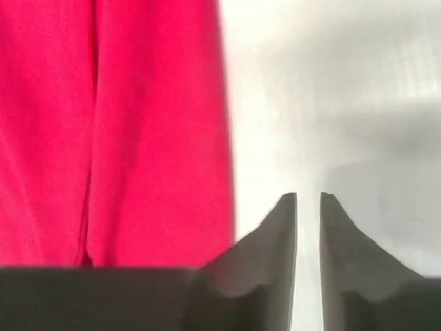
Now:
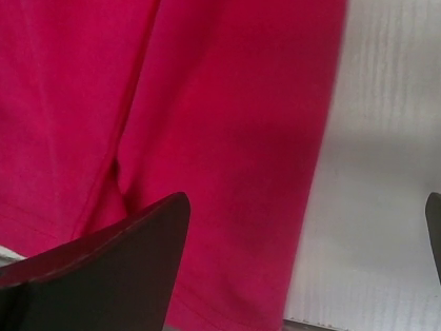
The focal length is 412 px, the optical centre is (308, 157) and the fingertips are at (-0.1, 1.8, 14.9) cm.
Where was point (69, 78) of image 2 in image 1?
[45, 199]
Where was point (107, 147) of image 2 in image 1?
[78, 247]
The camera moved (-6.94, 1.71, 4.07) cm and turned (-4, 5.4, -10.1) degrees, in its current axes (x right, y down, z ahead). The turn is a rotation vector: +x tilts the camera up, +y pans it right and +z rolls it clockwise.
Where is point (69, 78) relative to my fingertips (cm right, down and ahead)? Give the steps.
Match in image 1: (45, 199)
Lens distortion: small
With the camera's turn undone = (45, 199) rotated by (4, -5.4, 10.1) degrees = (-14, 119)
Parallax in x = -14 - 69 = -83 px
Pixels from centre = -14 - 308 = -322 px
Depth = (focal length × move right - pixels from centre × move ahead) / parallax = (412 × (-6.94) - (-322) × 4.07) / (-83) = (-2859.28 - (-1310.54)) / (-83) = -1548.74 / (-83) = 18.7 cm
Right of the camera ≈ -11.0 cm
Down from the camera ≈ -3.6 cm
Offset = (right, down, depth) - fingertips = (-11.0, -3.6, 18.7) - (-0.1, 1.8, 14.9) = (-10.9, -5.4, 3.8) cm
Between the fingers? no
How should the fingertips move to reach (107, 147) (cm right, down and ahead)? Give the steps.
Match in image 1: (78, 247)
Lens distortion: small
With the camera's turn undone = (78, 247) rotated by (4, -5.4, 10.1) degrees = (16, 175)
Parallax in x = 16 - 107 = -91 px
Pixels from centre = 16 - 308 = -292 px
Depth = (focal length × move right - pixels from centre × move ahead) / parallax = (412 × (-6.94) - (-292) × 4.07) / (-91) = (-2859.28 - (-1188.44)) / (-91) = -1670.84 / (-91) = 18.4 cm
Right of the camera = (x - centre x) × depth / focal length = (107 - 308) × 18.4 / 412 = -9.0 cm
Down from the camera = (y - centre y) × depth / focal length = (147 - 157) × 18.4 / 412 = -0.4 cm
Offset = (right, down, depth) - fingertips = (-9.0, -0.4, 18.4) - (-0.1, 1.8, 14.9) = (-8.9, -2.2, 3.5) cm
Between the fingers? no
